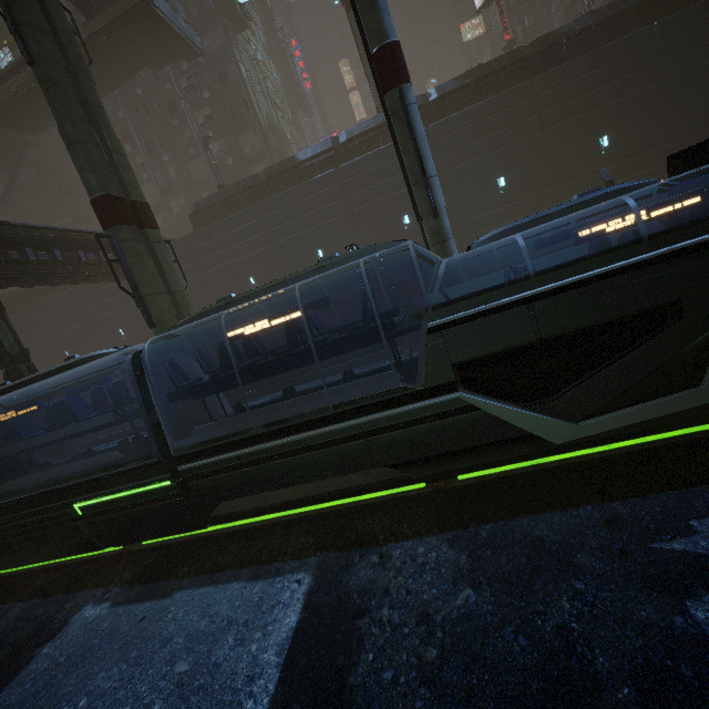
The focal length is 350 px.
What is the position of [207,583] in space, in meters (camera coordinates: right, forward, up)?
(-3.56, 8.61, -5.56)

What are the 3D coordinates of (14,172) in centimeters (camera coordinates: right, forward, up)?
(-3176, 3316, 1704)

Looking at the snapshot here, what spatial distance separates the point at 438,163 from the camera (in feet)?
72.5

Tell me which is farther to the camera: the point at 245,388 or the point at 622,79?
the point at 245,388

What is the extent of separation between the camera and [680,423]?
267 inches

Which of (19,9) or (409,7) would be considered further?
(409,7)

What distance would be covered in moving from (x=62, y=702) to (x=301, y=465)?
241 inches

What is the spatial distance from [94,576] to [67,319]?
2618cm

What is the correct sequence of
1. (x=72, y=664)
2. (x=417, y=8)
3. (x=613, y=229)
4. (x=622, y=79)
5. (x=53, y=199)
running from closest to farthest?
(x=613, y=229)
(x=72, y=664)
(x=622, y=79)
(x=53, y=199)
(x=417, y=8)

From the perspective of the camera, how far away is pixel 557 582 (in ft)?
18.6

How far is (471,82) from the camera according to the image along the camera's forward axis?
20.9 meters

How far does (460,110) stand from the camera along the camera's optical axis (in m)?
21.2

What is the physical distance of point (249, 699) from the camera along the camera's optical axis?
558 cm

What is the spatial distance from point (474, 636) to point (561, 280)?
5.82 m

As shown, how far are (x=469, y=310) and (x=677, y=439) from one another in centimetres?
550

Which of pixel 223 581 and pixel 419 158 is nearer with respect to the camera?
pixel 223 581

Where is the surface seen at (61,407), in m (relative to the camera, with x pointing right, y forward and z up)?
(-8.06, 9.75, -1.45)

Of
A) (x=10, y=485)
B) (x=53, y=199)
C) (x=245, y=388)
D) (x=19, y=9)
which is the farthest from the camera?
(x=53, y=199)

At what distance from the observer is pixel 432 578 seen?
6.54m

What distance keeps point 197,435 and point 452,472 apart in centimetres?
577

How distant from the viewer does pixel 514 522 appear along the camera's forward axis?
7145 millimetres

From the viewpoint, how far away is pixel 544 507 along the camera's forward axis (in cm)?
723

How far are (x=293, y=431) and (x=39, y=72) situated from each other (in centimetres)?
1457
